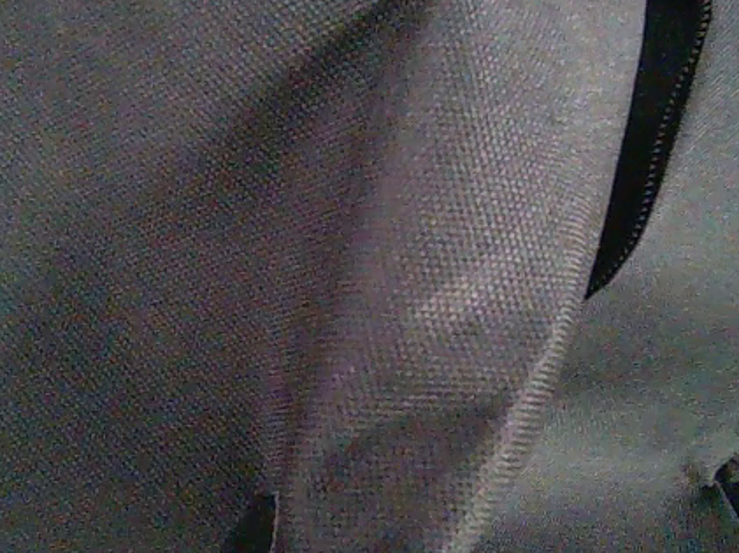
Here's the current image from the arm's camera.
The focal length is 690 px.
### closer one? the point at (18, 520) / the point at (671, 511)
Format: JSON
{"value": "point at (18, 520)"}

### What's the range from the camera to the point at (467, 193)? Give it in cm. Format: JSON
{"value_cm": 8.8}

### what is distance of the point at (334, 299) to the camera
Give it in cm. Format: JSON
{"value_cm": 9.3}

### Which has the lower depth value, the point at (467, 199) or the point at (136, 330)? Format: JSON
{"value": "point at (467, 199)"}

